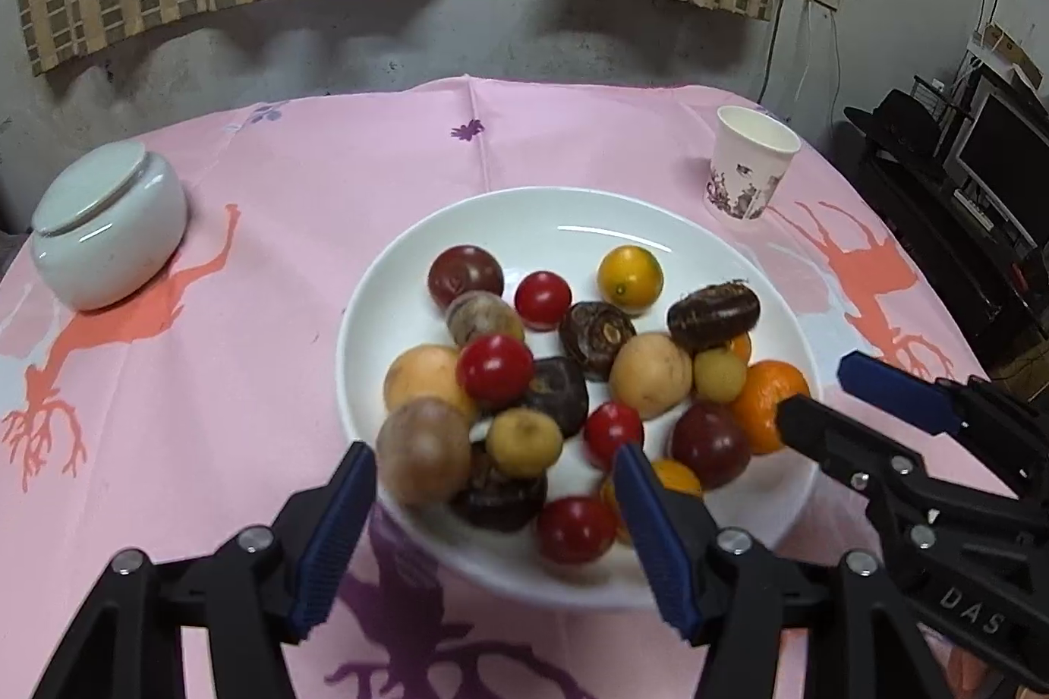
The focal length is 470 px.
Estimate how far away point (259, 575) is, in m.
0.069
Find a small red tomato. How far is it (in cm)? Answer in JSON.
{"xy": [541, 296], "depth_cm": 24.2}
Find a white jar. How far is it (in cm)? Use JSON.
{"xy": [111, 217], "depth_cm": 22.6}
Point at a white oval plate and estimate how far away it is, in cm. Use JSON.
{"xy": [562, 231], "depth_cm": 29.9}
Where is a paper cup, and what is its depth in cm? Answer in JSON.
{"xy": [752, 152], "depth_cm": 28.6}
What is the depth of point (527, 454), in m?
0.167
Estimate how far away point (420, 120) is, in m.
0.405
